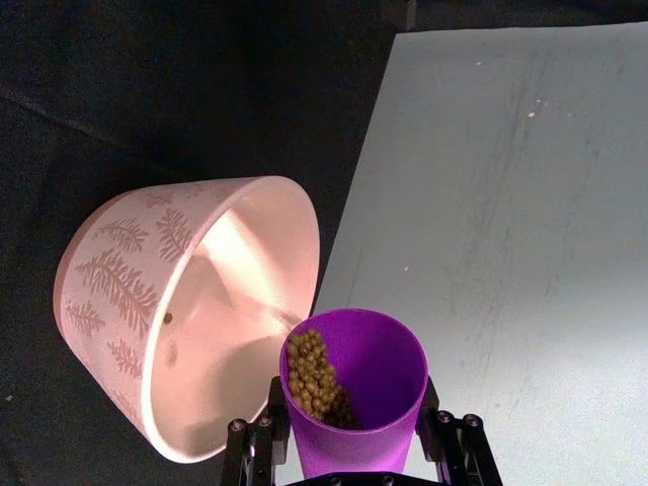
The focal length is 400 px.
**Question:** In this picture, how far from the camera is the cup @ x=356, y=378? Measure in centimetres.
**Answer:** 16.8 centimetres

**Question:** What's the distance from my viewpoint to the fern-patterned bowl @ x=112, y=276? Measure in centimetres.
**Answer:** 14.9 centimetres

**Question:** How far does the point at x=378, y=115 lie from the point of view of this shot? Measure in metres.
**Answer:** 0.795 metres

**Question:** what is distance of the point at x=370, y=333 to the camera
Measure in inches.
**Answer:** 6.3 inches

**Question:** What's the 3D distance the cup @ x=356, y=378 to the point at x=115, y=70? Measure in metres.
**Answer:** 0.172 metres

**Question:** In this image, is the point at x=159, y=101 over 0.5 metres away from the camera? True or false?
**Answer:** false

